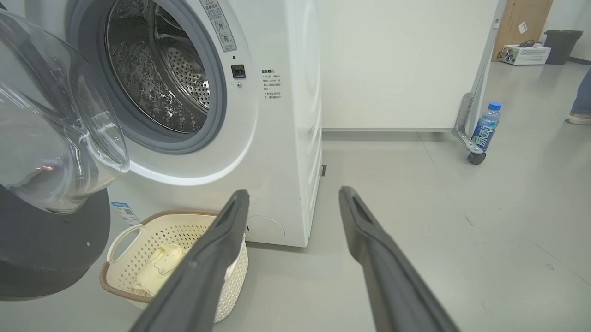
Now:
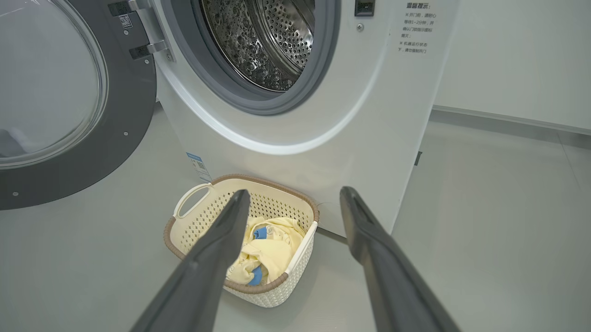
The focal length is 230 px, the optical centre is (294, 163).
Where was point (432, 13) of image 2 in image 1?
[277, 75]
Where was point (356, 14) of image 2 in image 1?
[234, 77]
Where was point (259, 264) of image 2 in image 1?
hidden
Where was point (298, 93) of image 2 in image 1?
[207, 133]
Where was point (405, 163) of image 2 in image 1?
[293, 170]
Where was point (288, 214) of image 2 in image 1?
hidden
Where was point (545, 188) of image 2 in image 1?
[414, 173]
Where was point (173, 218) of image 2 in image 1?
[107, 263]
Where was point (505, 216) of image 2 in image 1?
[390, 199]
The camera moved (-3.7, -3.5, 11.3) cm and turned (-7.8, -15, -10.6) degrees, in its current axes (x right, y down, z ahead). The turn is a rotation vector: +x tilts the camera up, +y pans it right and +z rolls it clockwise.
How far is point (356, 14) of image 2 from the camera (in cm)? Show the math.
In image 1: (234, 77)
Lens distortion: small
Corrected for the turn = (234, 77) rotated by (7.8, 15, 10.6) degrees = (314, 37)
Parallax in x = 314 - 356 = -42 px
Pixels from centre = 314 - 294 = 20 px
Depth = (focal length * move right - pixels from centre * move ahead) / parallax = (230 * (-3.7) - 20 * 11.3) / (-42) = (-851 - 226) / (-42) = -1077 / (-42) = 25.6 cm
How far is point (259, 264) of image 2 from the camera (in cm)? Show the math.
In image 1: hidden, so can't triangulate
Depth by eye: about 43.3 cm
